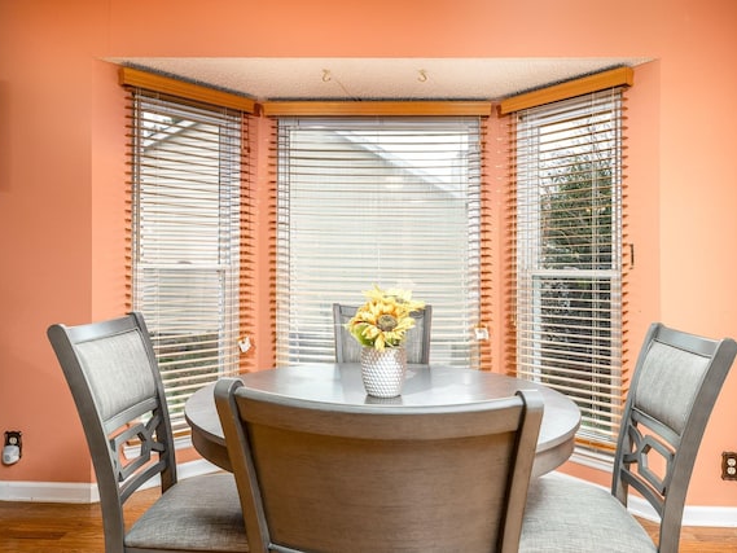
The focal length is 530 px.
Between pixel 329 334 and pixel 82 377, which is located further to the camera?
pixel 329 334

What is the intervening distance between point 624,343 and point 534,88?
146cm

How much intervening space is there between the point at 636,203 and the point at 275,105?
2.07 meters

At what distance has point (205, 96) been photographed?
9.80 feet

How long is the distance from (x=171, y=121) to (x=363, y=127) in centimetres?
108

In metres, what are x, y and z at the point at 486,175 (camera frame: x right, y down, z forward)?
(0.69, -0.59, 3.11)

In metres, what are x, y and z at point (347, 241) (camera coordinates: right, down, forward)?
(-0.12, -0.21, 3.19)

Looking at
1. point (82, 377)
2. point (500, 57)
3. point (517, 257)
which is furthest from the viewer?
point (517, 257)

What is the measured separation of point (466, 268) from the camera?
313 centimetres

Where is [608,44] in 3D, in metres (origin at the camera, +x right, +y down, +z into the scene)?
(1.15, -1.11, 2.52)

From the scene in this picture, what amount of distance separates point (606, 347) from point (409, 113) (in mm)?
1692

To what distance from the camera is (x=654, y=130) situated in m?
2.50

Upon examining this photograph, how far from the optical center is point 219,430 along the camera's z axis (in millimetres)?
1350

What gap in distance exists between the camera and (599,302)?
2741mm

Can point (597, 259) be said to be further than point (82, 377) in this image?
Yes

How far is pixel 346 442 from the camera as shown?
0.82 m

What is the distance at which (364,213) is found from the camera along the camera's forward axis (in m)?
3.19

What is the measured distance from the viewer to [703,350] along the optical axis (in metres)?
1.31

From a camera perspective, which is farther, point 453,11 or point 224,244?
point 224,244

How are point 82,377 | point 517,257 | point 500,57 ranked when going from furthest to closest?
point 517,257, point 500,57, point 82,377

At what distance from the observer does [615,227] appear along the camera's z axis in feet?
8.75

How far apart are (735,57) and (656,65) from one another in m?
0.34

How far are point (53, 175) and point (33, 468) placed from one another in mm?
1465
